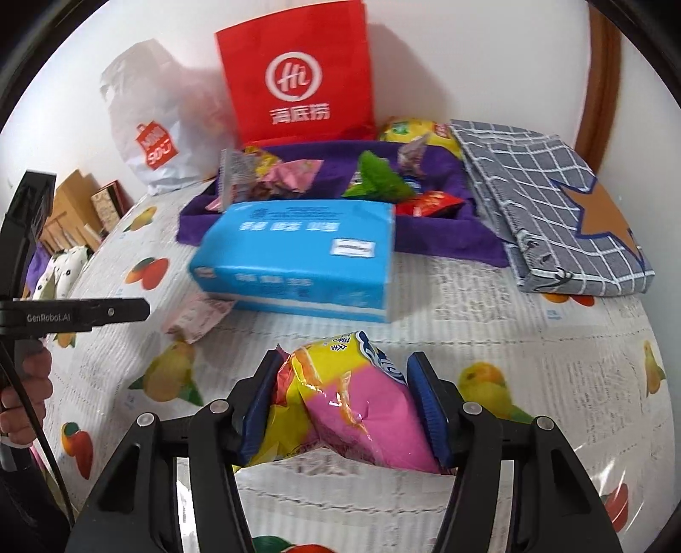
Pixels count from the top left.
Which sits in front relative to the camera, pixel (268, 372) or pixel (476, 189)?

Pixel (268, 372)

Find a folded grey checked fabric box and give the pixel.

(549, 204)

